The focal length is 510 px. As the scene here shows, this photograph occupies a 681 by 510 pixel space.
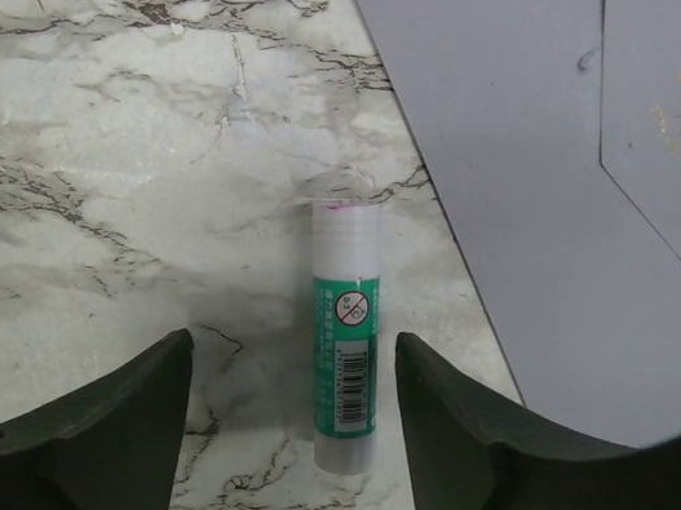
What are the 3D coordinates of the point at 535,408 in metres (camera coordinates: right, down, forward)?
(0.069, 0.054, 0.179)

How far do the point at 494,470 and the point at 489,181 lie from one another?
11.3 cm

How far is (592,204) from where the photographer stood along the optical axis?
170 mm

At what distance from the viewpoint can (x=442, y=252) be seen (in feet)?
0.541

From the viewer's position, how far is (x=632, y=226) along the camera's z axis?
0.174 metres

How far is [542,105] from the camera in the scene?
16.2 centimetres

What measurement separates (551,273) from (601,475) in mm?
135

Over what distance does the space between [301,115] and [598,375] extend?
13.6 cm

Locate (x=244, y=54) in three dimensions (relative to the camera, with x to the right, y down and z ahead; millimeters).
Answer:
(-27, -57, 145)

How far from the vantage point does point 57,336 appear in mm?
146

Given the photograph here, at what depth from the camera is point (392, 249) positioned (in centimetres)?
16.2

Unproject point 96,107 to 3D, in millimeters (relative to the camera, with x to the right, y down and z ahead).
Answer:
(-68, -41, 140)

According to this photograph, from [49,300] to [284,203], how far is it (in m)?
0.075

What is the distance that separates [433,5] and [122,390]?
0.134 m

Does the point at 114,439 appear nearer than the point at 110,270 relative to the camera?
Yes

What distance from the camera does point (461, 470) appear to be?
0.081 meters

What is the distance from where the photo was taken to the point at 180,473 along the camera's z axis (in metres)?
0.158

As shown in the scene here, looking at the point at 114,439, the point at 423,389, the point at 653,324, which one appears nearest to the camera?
the point at 114,439

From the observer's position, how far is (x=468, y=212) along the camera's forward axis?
0.163 metres

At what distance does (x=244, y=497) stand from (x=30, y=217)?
111 millimetres

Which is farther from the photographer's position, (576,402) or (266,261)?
(576,402)

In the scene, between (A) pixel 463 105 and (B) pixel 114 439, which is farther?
(A) pixel 463 105

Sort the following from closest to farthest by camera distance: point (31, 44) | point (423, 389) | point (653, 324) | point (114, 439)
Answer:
point (114, 439) < point (423, 389) < point (31, 44) < point (653, 324)
